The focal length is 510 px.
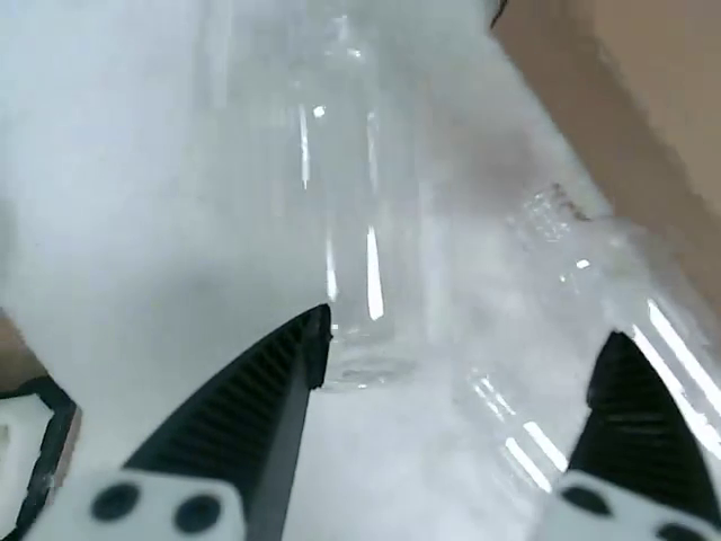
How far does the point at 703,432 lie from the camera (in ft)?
0.590

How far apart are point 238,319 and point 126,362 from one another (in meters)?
0.047

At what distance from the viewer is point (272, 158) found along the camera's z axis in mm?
186

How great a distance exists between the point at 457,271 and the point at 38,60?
0.575ft

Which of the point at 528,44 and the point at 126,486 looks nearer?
the point at 126,486

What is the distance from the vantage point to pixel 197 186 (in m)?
0.187

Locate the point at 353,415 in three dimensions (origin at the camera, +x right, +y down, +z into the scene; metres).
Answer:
(-0.007, 0.054, 0.190)

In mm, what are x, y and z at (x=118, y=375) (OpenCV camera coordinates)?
(-96, 40, 194)

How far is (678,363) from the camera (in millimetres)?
179

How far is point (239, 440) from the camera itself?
0.091 m

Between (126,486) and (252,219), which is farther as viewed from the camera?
(252,219)

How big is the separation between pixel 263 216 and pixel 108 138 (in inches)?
2.54

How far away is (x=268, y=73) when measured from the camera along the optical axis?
18.4 centimetres

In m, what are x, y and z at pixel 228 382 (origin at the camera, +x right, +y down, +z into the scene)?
(-0.030, 0.023, 0.104)

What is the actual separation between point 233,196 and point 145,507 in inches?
5.11

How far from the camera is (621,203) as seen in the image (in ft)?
0.567

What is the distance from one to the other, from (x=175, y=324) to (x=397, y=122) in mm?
111

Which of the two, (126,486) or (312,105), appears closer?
(126,486)

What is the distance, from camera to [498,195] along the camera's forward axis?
0.593 ft

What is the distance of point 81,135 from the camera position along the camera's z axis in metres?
0.189

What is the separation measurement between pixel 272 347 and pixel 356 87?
107 mm
